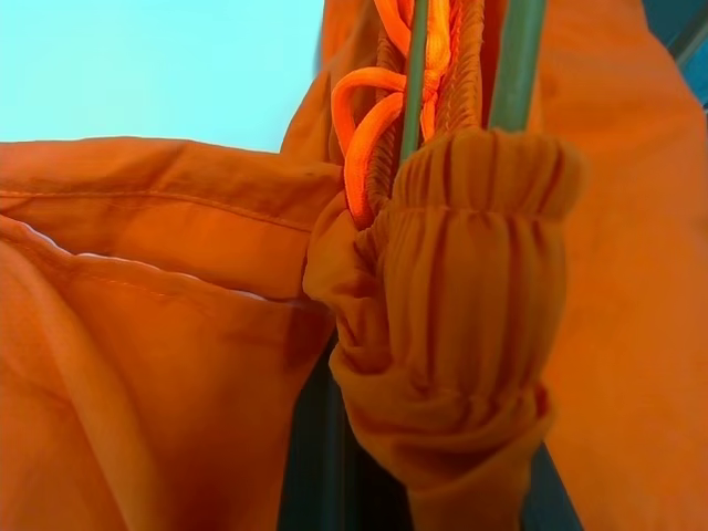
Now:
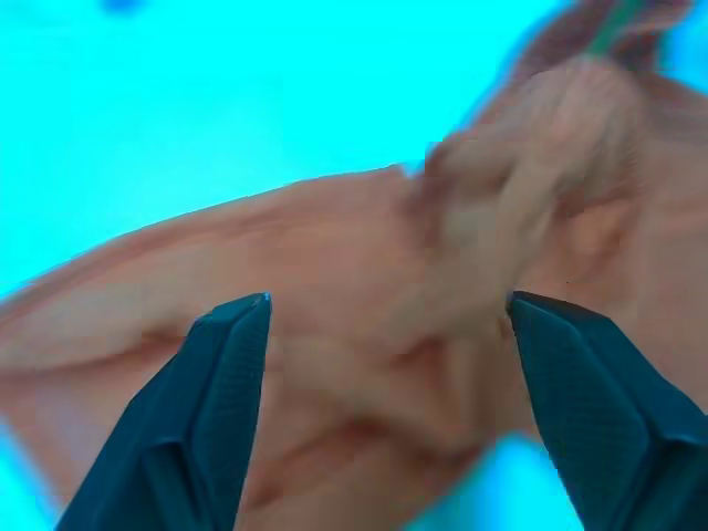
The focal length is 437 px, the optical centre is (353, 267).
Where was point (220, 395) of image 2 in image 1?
on the gripper
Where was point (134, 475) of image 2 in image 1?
on the gripper
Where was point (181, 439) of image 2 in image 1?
on the gripper
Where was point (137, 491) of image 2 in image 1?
on the gripper
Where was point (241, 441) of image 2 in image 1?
on the gripper
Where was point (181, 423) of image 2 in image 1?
on the gripper
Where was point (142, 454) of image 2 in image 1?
on the gripper
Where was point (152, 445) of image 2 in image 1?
on the gripper
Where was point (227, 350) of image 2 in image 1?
on the gripper
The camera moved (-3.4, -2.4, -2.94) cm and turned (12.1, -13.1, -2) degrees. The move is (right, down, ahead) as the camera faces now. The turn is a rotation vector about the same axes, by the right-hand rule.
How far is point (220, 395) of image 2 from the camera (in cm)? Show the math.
Match in image 1: it moves with the camera, so can't triangulate
Depth by eye ~ 6.9 cm
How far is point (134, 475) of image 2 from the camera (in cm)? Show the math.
Match in image 1: it moves with the camera, so can't triangulate
Depth by eye ~ 5.5 cm
